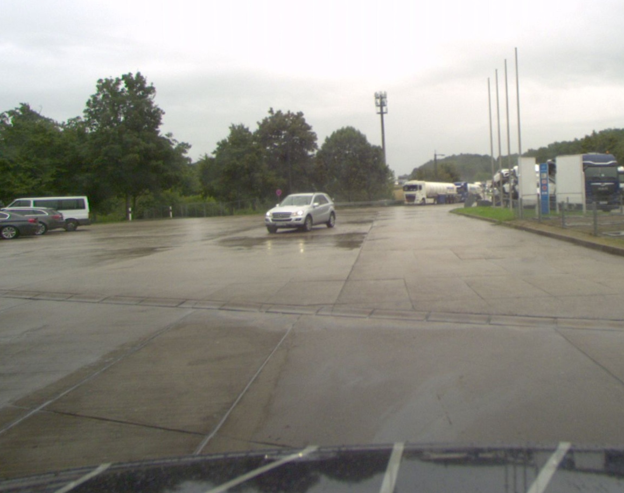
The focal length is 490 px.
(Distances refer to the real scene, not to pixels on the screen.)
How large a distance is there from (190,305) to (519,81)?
25.3 m

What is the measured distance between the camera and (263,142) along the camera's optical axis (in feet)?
191

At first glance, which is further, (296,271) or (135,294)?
(296,271)

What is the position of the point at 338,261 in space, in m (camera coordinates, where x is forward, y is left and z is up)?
(12.38, -0.75, -0.36)

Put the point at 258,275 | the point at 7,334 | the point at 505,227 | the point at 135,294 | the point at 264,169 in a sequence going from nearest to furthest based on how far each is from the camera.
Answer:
the point at 7,334 → the point at 135,294 → the point at 258,275 → the point at 505,227 → the point at 264,169

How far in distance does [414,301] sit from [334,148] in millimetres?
61046

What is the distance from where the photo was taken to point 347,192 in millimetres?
62899

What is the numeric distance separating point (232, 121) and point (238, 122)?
64 centimetres

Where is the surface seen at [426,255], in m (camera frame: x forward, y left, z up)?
(12.80, -3.10, -0.23)

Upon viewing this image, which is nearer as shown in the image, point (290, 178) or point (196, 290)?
point (196, 290)

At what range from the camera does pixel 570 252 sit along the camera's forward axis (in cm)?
1179

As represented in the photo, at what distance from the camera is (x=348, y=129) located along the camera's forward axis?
216ft

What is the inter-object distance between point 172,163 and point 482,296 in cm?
4307

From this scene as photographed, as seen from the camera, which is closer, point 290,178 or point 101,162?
point 101,162

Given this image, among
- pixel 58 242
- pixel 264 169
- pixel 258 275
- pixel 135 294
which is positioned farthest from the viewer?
pixel 264 169

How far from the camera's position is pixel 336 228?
24580 millimetres

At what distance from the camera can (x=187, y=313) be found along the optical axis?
305 inches

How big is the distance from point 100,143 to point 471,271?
135ft

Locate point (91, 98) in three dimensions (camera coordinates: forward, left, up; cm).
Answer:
(4550, 1859, 1289)

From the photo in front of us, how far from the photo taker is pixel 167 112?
48.2 m

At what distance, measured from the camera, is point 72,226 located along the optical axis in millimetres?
31062

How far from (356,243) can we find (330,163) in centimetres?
4987

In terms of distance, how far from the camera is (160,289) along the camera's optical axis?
32.1 ft
